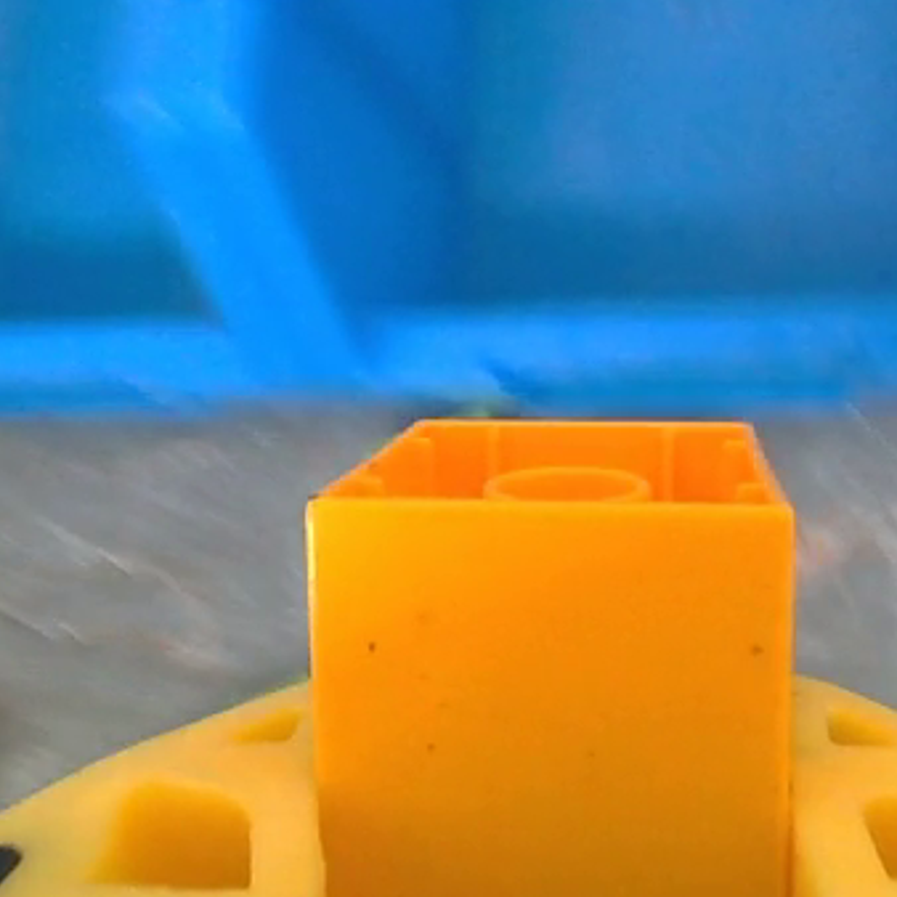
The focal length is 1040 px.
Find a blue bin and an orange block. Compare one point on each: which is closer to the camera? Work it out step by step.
Blue bin: at (582, 62), depth ≈ 28.0 cm
Orange block: at (553, 603), depth ≈ 6.7 cm
Depths: 6.7 < 28.0
Closer: orange block
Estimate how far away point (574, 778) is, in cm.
6.8
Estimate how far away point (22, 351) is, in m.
0.235
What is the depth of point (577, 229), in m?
0.270
